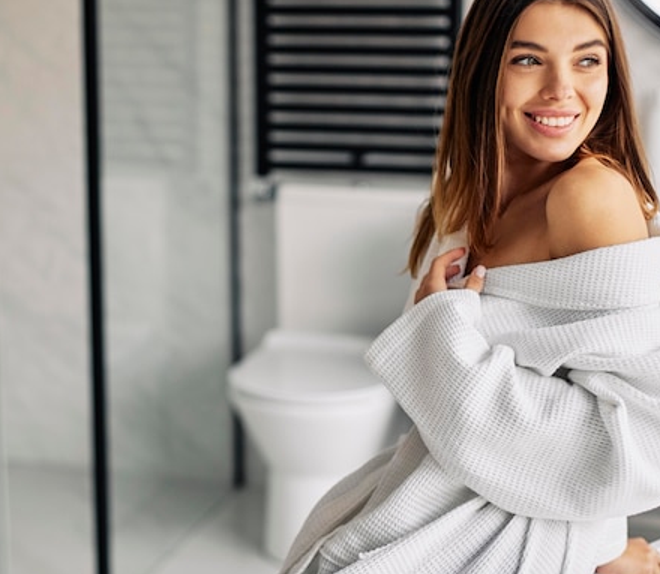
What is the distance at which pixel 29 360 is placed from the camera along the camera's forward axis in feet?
11.4

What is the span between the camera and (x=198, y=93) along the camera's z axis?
368 centimetres

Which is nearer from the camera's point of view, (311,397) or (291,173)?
(311,397)

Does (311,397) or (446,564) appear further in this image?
(311,397)

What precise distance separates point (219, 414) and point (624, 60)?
8.18 feet

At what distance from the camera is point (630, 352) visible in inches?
64.1

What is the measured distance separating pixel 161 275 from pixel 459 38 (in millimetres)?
1941

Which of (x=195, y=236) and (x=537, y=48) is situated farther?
(x=195, y=236)

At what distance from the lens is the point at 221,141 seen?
3.84 meters

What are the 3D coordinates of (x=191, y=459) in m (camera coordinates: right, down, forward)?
(-0.39, 0.49, 3.85)

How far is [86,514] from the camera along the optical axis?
3.47m

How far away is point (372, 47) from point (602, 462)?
2.24 meters

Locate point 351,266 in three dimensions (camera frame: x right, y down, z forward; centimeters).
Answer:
(6, -6, 373)

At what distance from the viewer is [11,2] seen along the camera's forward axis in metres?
3.16

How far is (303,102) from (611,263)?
2318mm

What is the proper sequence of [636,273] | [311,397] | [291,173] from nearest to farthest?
[636,273]
[311,397]
[291,173]

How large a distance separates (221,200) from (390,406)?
0.83 meters

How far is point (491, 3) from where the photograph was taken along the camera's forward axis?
167 cm

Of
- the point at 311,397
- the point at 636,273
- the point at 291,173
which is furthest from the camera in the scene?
the point at 291,173

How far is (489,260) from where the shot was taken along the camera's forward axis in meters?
1.80

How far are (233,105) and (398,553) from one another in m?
2.37

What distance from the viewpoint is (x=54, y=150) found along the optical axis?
347cm

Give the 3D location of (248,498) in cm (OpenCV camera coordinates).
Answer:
(-24, 62, 403)
